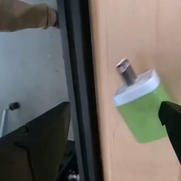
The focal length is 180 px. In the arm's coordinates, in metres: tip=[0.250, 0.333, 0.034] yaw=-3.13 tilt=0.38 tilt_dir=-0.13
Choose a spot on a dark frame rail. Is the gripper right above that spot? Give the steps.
Dark frame rail: at (73, 62)
Spot straight below the gripper: (124, 101)
Error right in the picture ≈ -0.054 m
Error up in the picture ≈ 0.015 m
Picture right, in the arm's axes = (cos(yaw), sin(yaw)) = (cos(-3.13), sin(-3.13)) = (-1.000, -0.012)
Picture up, in the arm's axes = (-sin(yaw), cos(yaw)) = (0.012, -1.000)
Move = error right * picture right + error up * picture up = -0.054 * (-1.000, -0.012) + 0.015 * (0.012, -1.000) = (0.054, -0.014) m
Goal = tip + move = (0.250, 0.333) + (0.054, -0.014) = (0.304, 0.319) m
Length of the move = sqrt(0.054^2 + (-0.014)^2) = 0.056 m
Lined up (within 0.02 m)? 0.056 >= 0.02, so no
